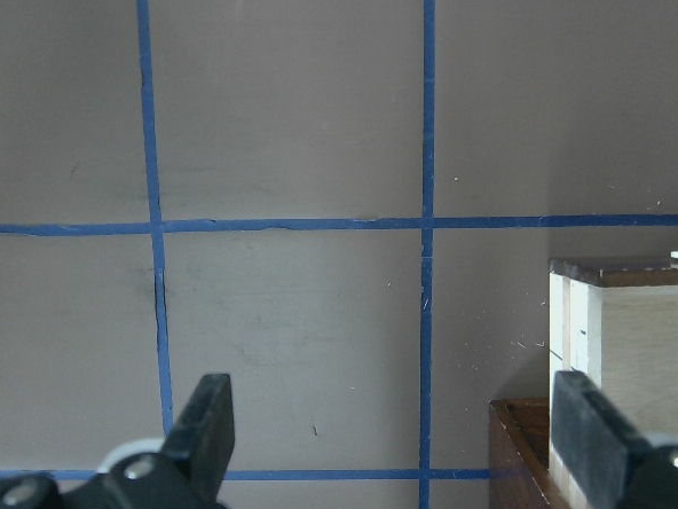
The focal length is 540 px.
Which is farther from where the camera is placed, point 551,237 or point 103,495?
point 551,237

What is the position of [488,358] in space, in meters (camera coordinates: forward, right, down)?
(0.483, 0.135, 0.094)

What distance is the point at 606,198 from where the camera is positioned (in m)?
0.46

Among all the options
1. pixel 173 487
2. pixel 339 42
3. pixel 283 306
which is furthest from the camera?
pixel 283 306

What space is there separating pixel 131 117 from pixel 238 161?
99 mm

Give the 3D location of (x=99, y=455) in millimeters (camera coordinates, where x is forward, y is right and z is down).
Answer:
(511, -225, 189)

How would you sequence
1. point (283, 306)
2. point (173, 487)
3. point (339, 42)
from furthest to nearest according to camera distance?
point (283, 306), point (339, 42), point (173, 487)

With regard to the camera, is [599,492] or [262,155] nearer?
[599,492]

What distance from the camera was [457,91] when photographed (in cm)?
45.0

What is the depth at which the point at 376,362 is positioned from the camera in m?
0.49

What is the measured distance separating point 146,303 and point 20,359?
131mm

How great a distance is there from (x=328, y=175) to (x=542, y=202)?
18.8 cm

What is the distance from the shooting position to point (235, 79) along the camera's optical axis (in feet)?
1.49

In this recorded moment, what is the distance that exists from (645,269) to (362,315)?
0.24 metres

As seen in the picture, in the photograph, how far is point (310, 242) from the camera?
1.553ft

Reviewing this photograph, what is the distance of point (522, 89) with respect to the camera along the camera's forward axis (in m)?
0.45

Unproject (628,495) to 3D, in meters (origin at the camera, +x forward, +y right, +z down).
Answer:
(0.081, 0.044, 0.037)

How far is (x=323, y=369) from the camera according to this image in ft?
1.61

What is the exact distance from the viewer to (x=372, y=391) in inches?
19.35

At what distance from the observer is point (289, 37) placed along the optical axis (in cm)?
44.8

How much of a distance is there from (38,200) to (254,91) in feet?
0.70

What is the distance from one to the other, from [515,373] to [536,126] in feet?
0.72

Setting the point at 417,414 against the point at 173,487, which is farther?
the point at 417,414
